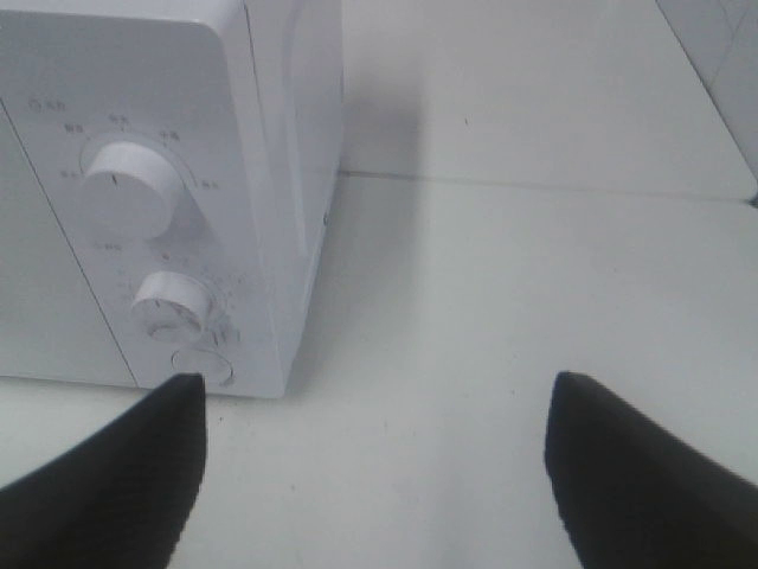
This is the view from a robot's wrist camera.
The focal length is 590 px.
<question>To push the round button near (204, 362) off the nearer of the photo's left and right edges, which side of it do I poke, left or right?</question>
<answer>Right</answer>
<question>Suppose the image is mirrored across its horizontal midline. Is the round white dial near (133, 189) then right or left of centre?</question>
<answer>Left</answer>
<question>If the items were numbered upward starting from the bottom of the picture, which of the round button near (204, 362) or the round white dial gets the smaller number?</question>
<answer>The round button</answer>
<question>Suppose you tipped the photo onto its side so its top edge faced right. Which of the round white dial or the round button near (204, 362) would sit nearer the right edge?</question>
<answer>The round white dial</answer>
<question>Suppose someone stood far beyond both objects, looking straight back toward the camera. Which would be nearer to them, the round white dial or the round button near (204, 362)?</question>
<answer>The round button</answer>
